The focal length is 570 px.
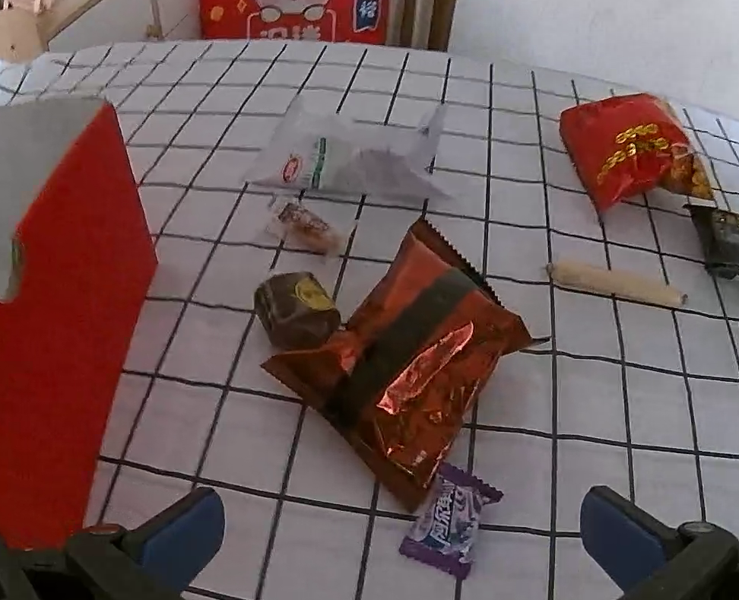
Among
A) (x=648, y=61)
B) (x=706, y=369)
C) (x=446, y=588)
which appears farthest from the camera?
(x=648, y=61)

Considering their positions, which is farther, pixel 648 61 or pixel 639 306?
pixel 648 61

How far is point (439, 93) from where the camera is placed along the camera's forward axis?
437 millimetres

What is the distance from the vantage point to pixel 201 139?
0.390 meters

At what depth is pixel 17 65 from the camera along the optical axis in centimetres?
49.6

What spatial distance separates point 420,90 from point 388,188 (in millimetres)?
151

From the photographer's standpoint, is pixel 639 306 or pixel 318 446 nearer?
pixel 318 446

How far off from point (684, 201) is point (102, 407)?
390mm

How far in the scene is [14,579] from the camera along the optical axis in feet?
0.218

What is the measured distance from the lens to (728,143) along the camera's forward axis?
1.406 ft

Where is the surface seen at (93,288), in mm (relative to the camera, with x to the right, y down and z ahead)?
(-121, -7, 229)

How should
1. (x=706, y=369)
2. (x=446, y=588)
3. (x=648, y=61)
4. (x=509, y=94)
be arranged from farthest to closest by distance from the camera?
(x=648, y=61), (x=509, y=94), (x=706, y=369), (x=446, y=588)

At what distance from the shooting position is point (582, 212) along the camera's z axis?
34.5 centimetres

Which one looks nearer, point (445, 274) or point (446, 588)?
point (446, 588)

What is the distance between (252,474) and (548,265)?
0.624 ft

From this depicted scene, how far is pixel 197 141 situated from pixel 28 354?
250mm

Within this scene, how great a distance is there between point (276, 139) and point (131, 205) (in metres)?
0.131

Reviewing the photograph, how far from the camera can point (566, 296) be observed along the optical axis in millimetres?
296

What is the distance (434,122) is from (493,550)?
304 millimetres

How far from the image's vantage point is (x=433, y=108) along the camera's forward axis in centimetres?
42.0

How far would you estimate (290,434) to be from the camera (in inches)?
9.44

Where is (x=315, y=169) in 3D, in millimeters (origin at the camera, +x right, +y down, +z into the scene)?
(-33, -80, 340)

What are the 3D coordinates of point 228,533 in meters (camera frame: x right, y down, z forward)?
(-0.058, 0.092, 0.209)
